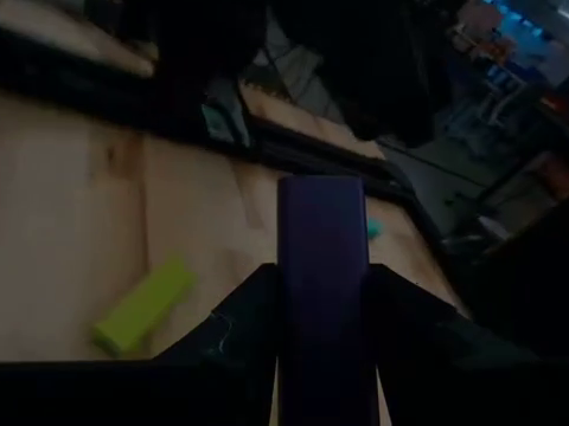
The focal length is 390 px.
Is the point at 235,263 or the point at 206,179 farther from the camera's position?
the point at 206,179

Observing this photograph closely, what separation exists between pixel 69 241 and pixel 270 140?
0.925 feet

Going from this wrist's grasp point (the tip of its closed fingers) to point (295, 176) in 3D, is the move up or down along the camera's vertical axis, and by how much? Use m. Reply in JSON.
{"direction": "up", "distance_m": 0.029}

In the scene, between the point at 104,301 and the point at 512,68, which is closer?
the point at 104,301

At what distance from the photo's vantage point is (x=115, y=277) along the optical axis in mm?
259

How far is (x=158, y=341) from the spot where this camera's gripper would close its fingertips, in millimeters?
174

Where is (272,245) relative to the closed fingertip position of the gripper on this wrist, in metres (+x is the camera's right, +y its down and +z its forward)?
(-0.023, 0.012, 0.255)

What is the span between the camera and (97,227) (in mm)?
278

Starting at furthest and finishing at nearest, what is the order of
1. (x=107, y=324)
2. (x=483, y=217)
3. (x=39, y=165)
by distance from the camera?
(x=483, y=217), (x=39, y=165), (x=107, y=324)

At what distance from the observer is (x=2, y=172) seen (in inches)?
10.55

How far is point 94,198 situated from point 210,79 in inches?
6.17

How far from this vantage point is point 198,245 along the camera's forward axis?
1.039 feet

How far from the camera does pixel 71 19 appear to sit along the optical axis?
1.473 feet

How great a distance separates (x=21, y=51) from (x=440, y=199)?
3.20 m

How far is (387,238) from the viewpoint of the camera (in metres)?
0.49

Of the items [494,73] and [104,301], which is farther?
[494,73]

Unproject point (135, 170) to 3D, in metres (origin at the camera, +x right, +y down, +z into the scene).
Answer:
(-0.131, -0.037, 0.339)

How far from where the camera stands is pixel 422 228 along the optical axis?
1.801 ft

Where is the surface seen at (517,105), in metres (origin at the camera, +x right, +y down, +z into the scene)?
(2.545, -1.172, 4.176)

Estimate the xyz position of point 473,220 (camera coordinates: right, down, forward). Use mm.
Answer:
(1446, 59, 2933)

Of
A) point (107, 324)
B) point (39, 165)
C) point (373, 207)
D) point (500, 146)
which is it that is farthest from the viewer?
point (500, 146)

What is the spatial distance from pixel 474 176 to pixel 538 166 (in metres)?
0.95

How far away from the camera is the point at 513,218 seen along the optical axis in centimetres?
314.9

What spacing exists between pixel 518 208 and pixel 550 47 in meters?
2.17

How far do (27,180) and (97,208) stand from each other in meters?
0.05

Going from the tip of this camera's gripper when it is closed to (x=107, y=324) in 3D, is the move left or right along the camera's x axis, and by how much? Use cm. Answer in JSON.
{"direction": "left", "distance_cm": 11.3}

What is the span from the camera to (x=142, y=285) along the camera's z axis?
25.2 centimetres
